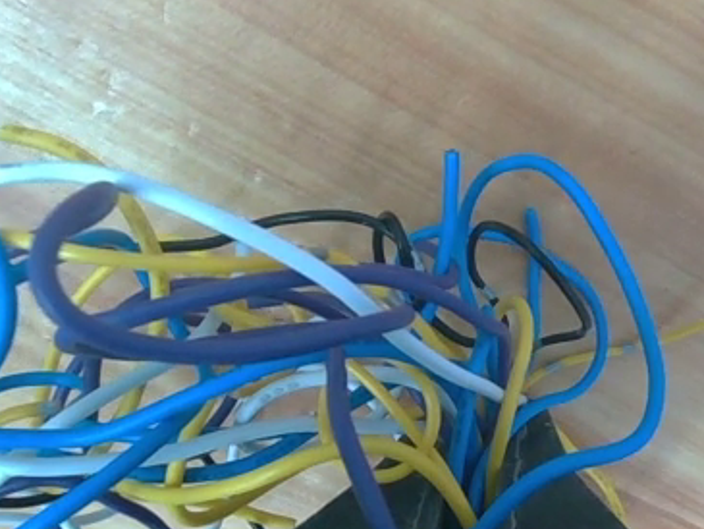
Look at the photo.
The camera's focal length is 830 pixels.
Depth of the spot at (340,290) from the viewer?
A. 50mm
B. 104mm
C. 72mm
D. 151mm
B
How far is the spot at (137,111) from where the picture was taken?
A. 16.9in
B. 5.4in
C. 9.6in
B
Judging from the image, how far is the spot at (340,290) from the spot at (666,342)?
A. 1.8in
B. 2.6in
B
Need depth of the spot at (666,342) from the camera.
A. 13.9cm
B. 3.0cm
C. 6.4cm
A
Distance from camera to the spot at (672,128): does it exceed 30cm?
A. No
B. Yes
A
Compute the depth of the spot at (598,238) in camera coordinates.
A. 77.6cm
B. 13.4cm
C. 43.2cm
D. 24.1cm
B
